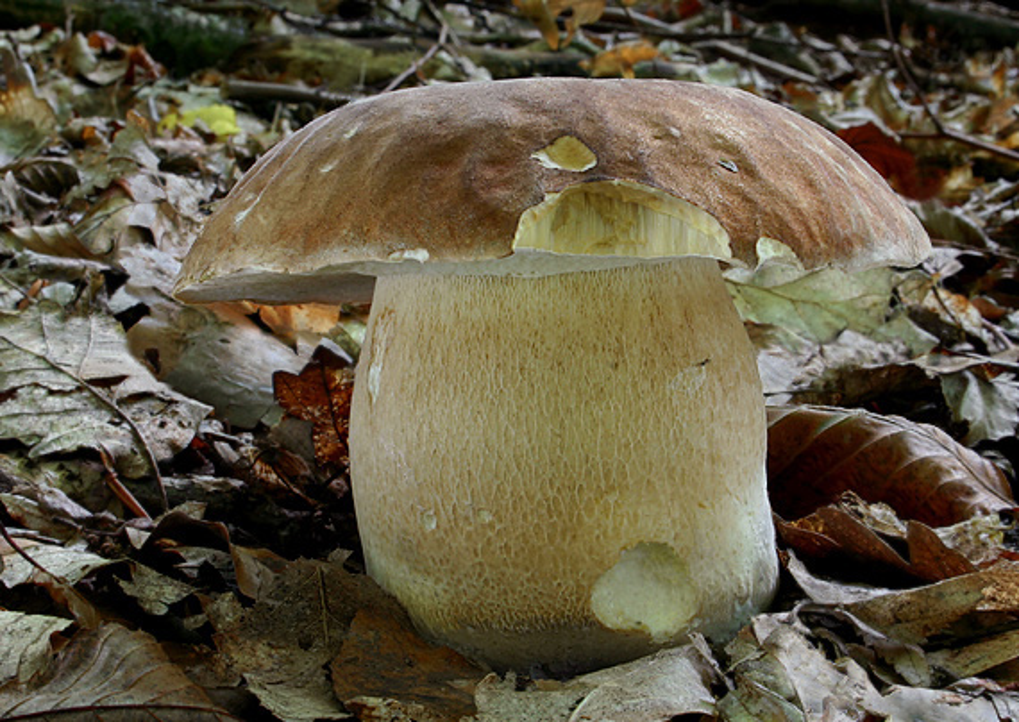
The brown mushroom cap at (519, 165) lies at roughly 23.1 cm from the camera.
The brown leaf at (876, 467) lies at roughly 33.6 cm from the camera.
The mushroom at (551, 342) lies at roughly 26.4 cm from the camera.
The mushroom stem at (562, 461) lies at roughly 26.3 cm from the camera.
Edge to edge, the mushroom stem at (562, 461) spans 8.7 cm.
